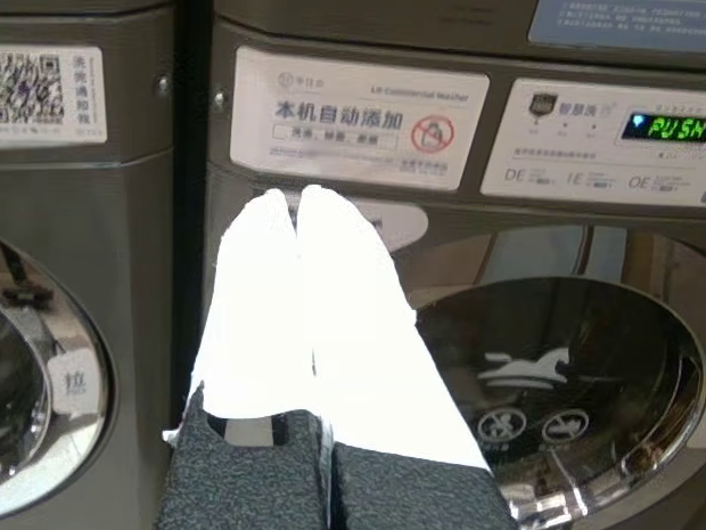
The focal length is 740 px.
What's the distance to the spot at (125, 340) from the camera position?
The estimated depth of the spot at (125, 340) from the camera is 0.756 metres.
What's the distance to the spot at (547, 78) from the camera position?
The estimated depth of the spot at (547, 78) from the camera is 0.570 metres.
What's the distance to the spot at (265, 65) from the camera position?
The estimated depth of the spot at (265, 65) from the camera is 0.553 metres.
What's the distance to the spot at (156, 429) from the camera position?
The estimated depth of the spot at (156, 429) from the camera is 0.868 metres.
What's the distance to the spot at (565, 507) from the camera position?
The estimated depth of the spot at (565, 507) from the camera is 0.971 metres.
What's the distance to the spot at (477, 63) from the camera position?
The estimated depth of the spot at (477, 63) from the camera is 0.558 metres.
